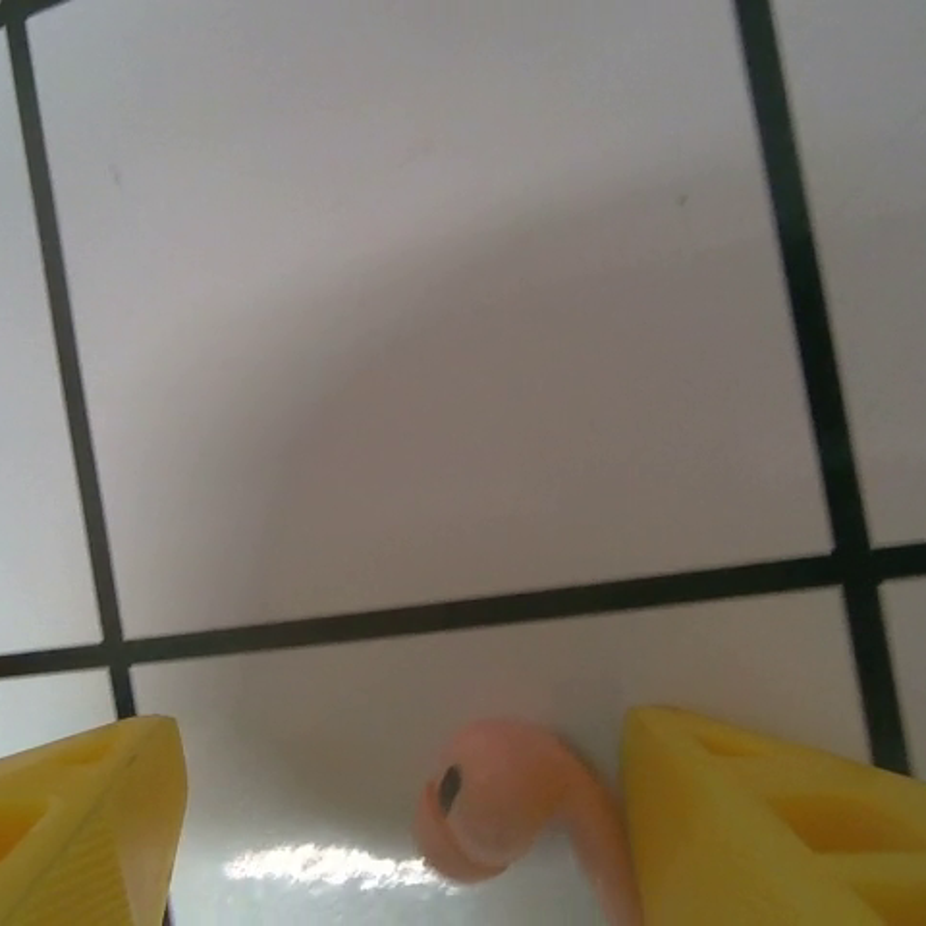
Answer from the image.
Say how far the tool tip is from the pink earbud. (in centimetres) Answer in a sentence.
The separation between the fingertips and the pink earbud measures 1.4 centimetres.

